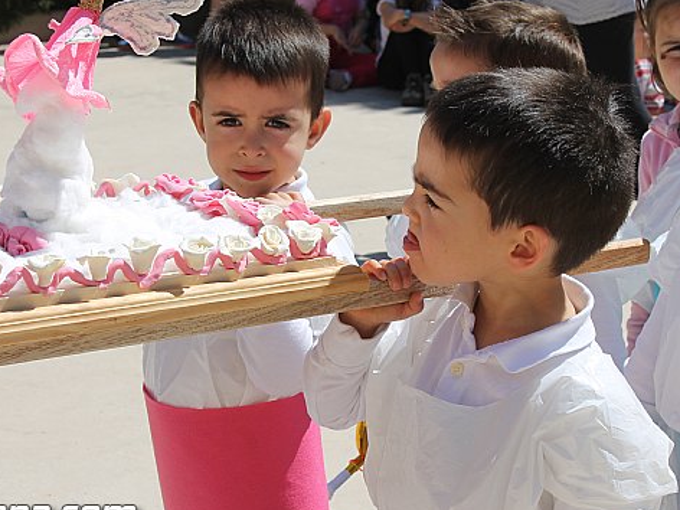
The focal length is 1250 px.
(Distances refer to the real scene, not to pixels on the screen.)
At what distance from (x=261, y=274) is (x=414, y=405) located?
0.25 metres

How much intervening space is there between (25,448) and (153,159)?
2.81 m

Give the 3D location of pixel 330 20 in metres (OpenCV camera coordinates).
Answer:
(-0.06, -1.49, 7.91)

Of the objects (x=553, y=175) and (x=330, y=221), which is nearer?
(x=553, y=175)

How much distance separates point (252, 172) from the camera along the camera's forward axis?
2.04 meters

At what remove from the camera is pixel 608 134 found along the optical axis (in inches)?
58.3

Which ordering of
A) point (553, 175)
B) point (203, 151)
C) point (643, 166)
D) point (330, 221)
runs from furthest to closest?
point (203, 151) → point (643, 166) → point (330, 221) → point (553, 175)

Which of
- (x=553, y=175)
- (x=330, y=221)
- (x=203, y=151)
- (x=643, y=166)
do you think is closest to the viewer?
(x=553, y=175)

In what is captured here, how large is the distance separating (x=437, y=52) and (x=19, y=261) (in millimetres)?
1018

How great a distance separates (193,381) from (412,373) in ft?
1.58

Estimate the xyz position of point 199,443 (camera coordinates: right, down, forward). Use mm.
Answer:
(-218, 293, 1953)

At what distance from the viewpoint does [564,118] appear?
1450 millimetres

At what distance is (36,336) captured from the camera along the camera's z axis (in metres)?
1.36

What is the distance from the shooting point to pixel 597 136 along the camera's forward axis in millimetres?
1464

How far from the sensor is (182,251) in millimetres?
1512

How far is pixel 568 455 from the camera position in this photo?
4.67ft

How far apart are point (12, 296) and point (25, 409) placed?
208cm

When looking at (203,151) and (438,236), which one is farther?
(203,151)

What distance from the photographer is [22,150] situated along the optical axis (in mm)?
1601

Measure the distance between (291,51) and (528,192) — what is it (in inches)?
28.5

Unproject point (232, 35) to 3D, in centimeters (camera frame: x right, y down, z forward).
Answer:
(-18, -36, 205)

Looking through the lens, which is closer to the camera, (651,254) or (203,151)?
(651,254)

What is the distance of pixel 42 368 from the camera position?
12.0 ft
